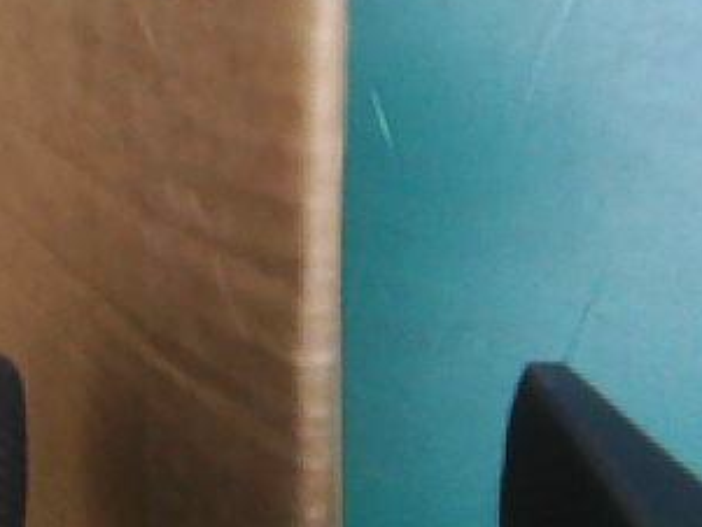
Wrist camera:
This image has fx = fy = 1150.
- distance camera the spot at (x=397, y=441)
I need it in cm. No need to be exact. Write numbers in words.
- Twenty-one centimetres.
- Work out how far the spot at (x=441, y=22) is from the camera's viewpoint. I need it in cm. No need to be exact. Write numbers in words.
- Nineteen centimetres.
- Tell me how far into the scene the spot at (x=369, y=89) sits, measured from the camera. I need it in cm. No need to be exact. Write numbers in words.
- Nineteen centimetres.
- distance from camera to the spot at (x=565, y=120)? I need it in cm. No need to be exact. Write numbers in words.
- Nineteen centimetres.
- From the viewpoint of this shot, is the spot at (x=633, y=124) under 40 centimetres away? (Y/N)
- Y.
- What is the Euclidean distance between the spot at (x=565, y=120) and the spot at (x=633, y=124)? I need it in cm. No need to be exact. Write numbers in words.
- One centimetre.
- I'm wondering how far the spot at (x=397, y=441) is from the spot at (x=441, y=22). I need it in cm. No need to be exact. Write numbers in words.
- Seven centimetres.
- What's the range from the camera to the spot at (x=360, y=313)? I need it in cm. No need to be exact. Write numbers in words.
- Twenty centimetres.
